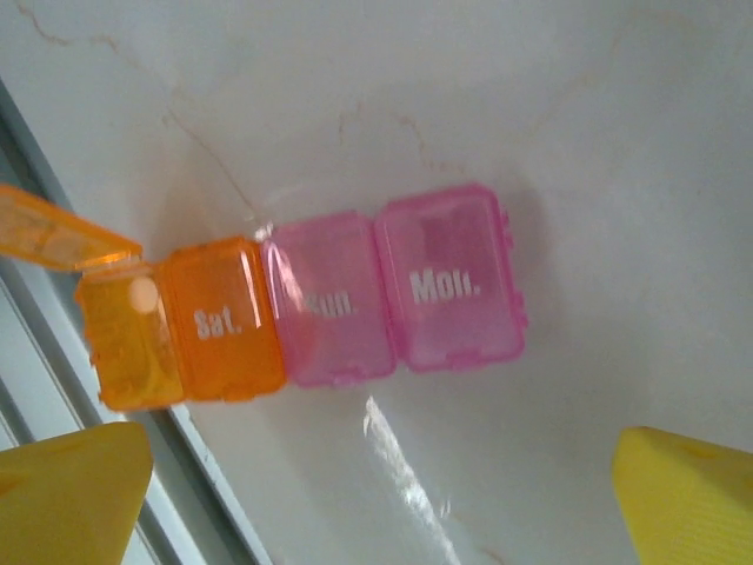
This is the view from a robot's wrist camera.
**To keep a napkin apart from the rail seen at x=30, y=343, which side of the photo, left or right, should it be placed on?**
Right.

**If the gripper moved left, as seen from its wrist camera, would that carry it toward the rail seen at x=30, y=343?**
Yes.

